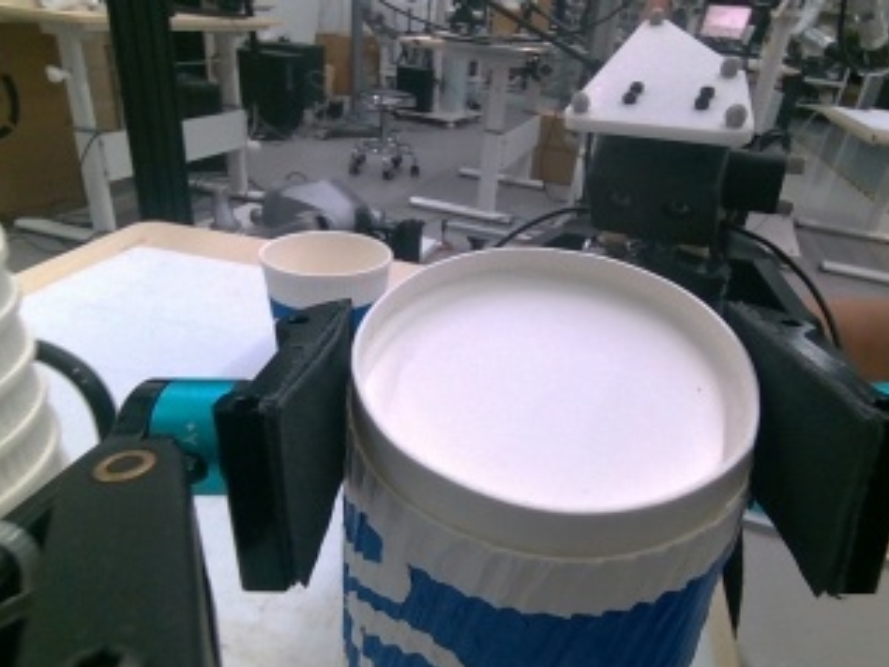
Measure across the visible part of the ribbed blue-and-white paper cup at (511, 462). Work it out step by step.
Real span ≈ 5.3 cm
Edges: (350, 459), (747, 467)
Span in pixels = sqrt((747 - 350)^2 + (467 - 459)^2) = 397 px
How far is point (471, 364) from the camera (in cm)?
9.4
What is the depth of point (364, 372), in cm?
9.0
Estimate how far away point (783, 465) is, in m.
0.087
